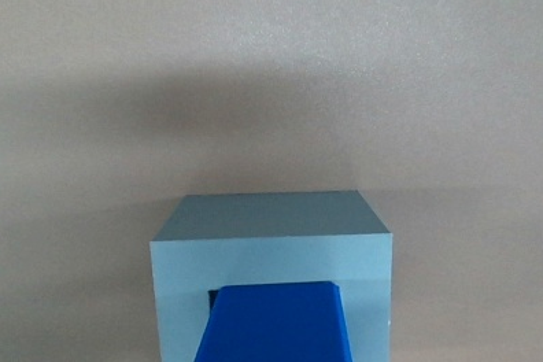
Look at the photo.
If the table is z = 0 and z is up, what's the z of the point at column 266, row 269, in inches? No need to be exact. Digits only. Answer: 3
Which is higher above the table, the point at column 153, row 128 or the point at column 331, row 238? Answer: point at column 331, row 238
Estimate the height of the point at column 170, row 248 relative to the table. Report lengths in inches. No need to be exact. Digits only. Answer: 3
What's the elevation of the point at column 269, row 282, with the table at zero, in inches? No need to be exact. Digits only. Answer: 3
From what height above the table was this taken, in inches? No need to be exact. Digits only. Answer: 10
